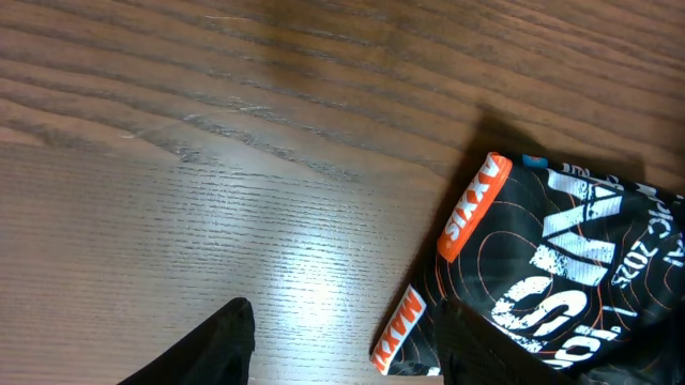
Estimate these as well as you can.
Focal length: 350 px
(1) From fingertips to the orange tag located at (x=486, y=185), what's the distance?
Solution: roughly 0.112 metres
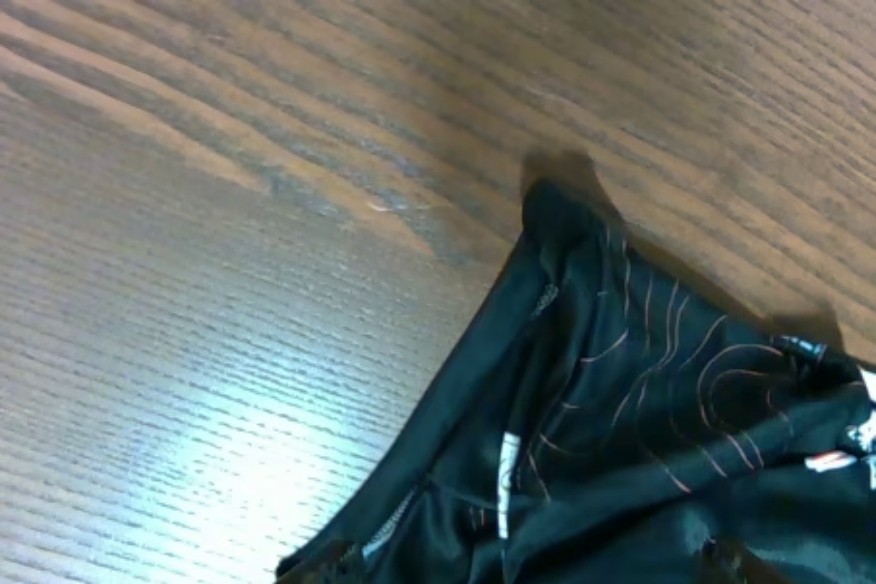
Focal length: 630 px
(2) From fingertips to the white label located at (x=511, y=445), what's the distance?
Solution: roughly 0.135 metres
